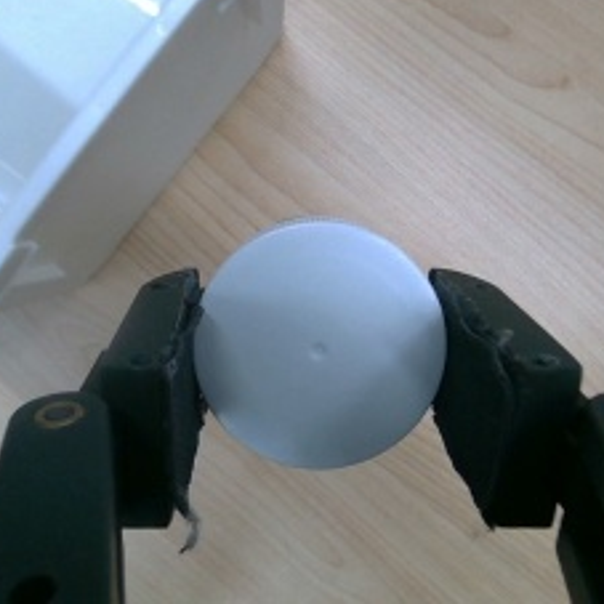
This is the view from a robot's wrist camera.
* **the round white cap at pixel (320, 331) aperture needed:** 4.0 centimetres.
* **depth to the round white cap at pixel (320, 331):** 9.2 centimetres.
